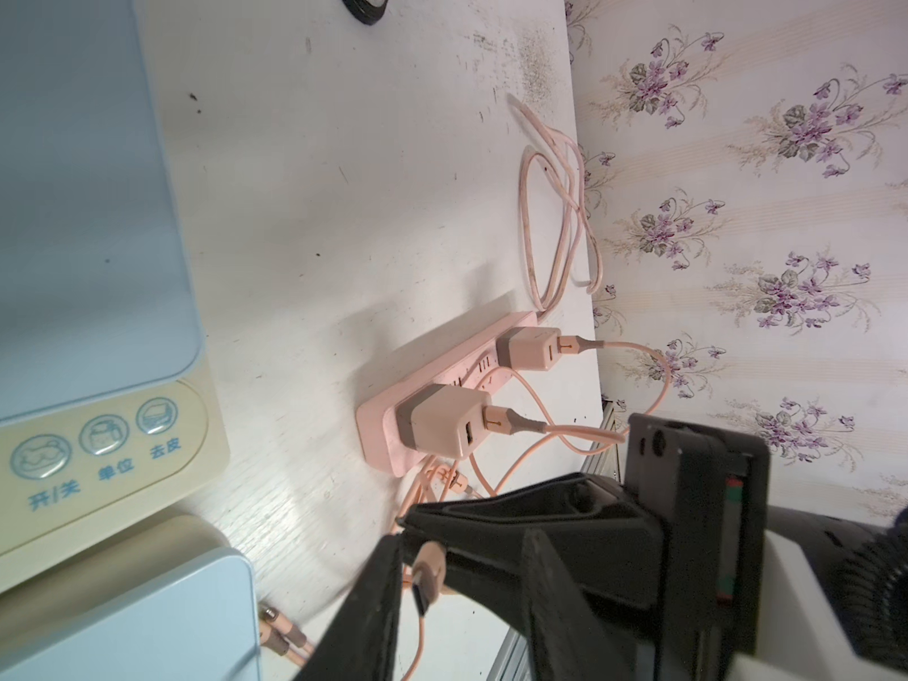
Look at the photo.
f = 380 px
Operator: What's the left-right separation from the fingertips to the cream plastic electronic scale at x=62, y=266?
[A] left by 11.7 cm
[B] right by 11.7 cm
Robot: [A] left by 11.7 cm
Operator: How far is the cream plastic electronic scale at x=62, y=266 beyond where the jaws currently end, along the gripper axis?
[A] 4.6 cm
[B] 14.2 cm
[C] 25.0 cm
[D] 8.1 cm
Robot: [A] 4.6 cm
